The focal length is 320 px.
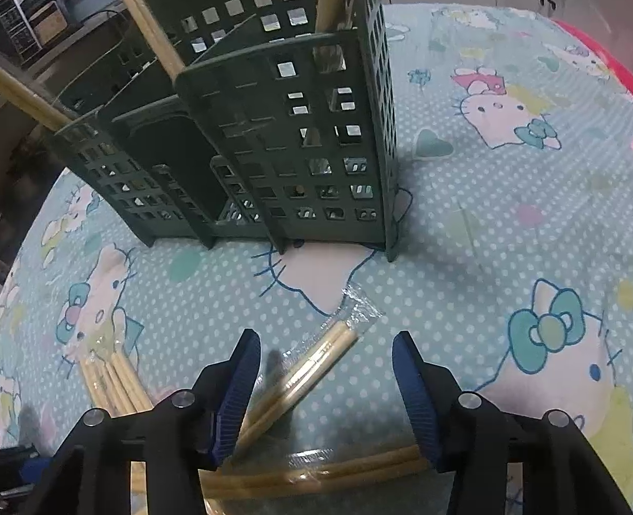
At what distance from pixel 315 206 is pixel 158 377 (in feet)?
0.386

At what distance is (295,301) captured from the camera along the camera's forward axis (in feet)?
0.480

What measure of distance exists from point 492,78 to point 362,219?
199 mm

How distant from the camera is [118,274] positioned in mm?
191

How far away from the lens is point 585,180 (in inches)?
5.31

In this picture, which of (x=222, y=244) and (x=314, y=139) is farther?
(x=222, y=244)

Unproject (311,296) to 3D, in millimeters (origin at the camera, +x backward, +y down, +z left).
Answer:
(-145, 18, 2)

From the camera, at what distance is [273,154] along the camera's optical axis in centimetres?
11.1

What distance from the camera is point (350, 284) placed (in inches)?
5.65

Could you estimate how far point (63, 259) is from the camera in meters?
0.227

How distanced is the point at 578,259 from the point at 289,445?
0.158m

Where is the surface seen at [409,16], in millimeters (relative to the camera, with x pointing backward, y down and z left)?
(-316, -318, -119)

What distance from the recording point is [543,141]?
158mm

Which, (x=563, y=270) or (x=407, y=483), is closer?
(x=407, y=483)

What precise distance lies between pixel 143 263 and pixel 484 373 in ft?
0.667

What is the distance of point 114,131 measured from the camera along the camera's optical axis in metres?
0.107

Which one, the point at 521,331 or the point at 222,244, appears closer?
the point at 521,331

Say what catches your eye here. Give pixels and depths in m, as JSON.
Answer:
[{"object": "pale blue cartoon-cat cloth", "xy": [510, 211], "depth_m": 0.140}, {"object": "green holder", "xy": [288, 138], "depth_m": 0.102}]
